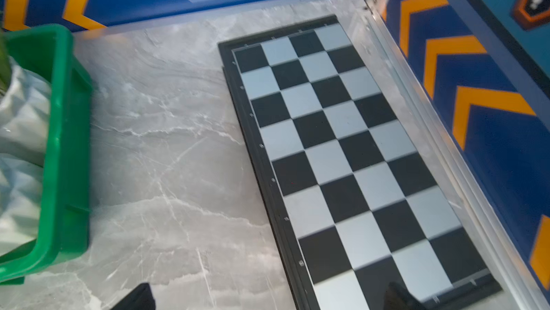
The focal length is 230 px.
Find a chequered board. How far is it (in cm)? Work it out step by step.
Location: (338, 162)
Opposite edges: (276, 200), (409, 138)
Size in the image = √((409 − 276)² + (200 − 138)²) = 147 px
True size ≈ 14.8 cm
Depth = focal length × true size / size in the image = 230 × 14.8 / 147 = 23.2 cm
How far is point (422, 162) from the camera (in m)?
0.227
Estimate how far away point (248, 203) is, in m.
0.249
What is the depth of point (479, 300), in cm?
18.2
